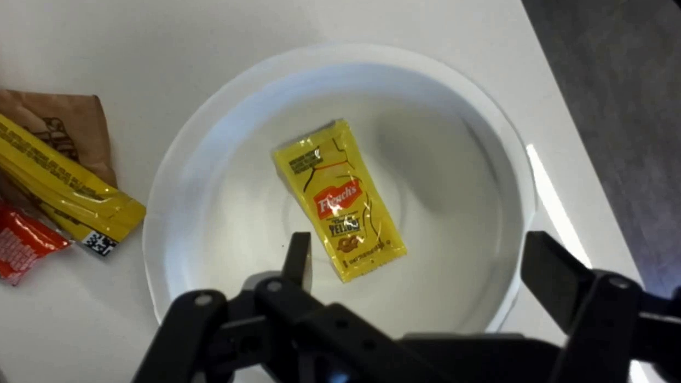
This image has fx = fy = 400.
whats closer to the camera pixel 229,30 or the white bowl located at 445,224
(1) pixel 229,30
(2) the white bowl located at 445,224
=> 1
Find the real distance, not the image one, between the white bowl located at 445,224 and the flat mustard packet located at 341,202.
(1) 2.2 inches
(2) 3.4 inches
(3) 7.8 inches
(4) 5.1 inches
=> 1
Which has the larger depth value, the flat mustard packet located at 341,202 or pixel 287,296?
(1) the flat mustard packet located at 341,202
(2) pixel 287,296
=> 1
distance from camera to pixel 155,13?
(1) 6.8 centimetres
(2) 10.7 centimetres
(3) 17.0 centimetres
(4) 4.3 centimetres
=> 3
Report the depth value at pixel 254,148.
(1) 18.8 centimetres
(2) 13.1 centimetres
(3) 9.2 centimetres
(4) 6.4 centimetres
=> 1
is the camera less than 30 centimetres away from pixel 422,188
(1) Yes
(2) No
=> 1
